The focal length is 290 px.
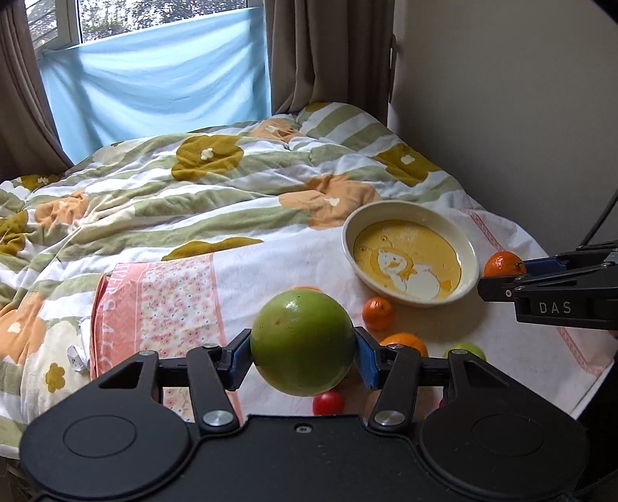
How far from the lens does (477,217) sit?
18.81 inches

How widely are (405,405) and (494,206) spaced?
113.5 cm

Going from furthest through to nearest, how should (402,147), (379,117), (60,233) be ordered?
(379,117)
(402,147)
(60,233)

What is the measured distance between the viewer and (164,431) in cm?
5.0

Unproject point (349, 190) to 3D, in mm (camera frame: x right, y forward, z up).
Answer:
(115, 815, 174)

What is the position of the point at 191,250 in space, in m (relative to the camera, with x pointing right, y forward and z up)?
(-0.286, 0.667, 0.004)

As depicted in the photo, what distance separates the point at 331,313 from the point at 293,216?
24.43 inches

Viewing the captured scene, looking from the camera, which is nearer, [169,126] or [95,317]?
[95,317]

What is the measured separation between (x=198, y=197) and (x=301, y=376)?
2.541ft

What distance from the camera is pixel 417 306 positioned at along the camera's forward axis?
0.328m

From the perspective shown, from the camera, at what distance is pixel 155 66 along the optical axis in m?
1.061

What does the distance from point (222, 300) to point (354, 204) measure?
1.719ft

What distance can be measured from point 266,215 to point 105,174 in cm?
77.4

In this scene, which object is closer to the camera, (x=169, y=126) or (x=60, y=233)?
(x=60, y=233)

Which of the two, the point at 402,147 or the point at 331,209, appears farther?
the point at 402,147

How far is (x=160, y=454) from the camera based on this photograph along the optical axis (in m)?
0.042

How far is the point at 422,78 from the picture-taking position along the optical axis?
1.083 meters

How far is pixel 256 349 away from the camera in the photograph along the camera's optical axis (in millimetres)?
120

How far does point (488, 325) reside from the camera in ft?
1.067

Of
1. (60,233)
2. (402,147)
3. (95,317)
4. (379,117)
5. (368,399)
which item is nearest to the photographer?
(368,399)

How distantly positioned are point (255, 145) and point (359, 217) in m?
0.623

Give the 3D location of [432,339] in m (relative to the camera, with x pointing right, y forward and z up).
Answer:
(0.149, 0.314, -0.104)

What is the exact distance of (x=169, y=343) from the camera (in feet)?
0.988
